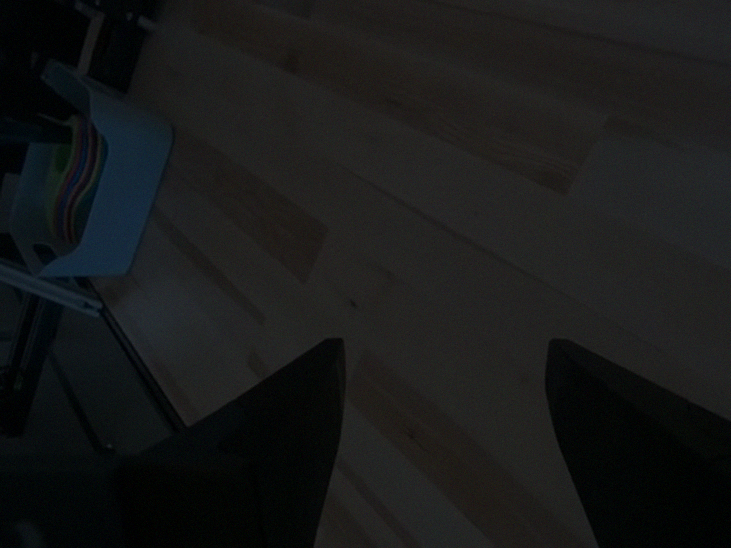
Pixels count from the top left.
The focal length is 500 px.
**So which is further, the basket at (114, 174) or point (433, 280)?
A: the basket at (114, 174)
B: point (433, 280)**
A

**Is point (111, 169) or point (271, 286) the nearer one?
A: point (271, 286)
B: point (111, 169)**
A

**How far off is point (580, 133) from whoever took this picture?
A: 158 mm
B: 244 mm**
B

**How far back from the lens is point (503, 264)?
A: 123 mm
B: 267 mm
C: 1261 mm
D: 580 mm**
B

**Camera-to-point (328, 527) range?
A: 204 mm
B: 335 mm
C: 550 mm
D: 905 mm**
B

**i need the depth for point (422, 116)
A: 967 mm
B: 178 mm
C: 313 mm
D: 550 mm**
C

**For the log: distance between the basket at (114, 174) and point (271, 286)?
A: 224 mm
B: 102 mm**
A

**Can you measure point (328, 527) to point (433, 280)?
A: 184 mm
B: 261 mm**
A

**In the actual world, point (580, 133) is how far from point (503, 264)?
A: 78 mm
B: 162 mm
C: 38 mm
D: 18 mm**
A

